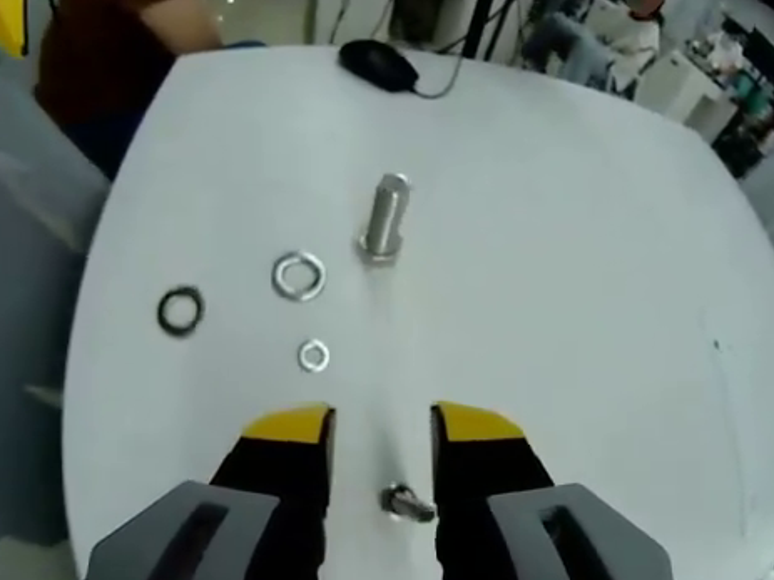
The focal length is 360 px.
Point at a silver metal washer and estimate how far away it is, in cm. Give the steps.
Location: (295, 259)
Opposite edges: (273, 276), (325, 276)
Size in pixels = 325 − 273 = 52 px
True size ≈ 3.4 cm
Distance from the camera = focal length × true size ÷ size in pixels = 360 × 3.4 ÷ 52 = 23.5 cm
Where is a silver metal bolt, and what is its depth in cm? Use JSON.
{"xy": [380, 243], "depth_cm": 23.0}
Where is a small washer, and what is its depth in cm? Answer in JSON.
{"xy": [191, 293], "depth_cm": 21.1}
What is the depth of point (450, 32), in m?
1.833
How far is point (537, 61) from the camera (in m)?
1.741
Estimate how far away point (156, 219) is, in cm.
24.1
